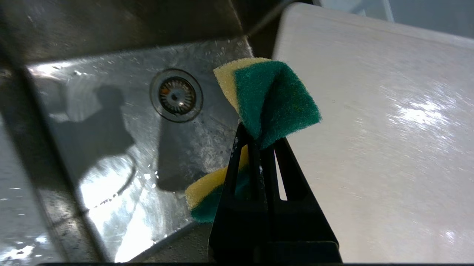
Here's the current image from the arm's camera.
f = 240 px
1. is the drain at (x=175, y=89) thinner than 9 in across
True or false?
true
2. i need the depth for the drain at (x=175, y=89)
52.4 cm
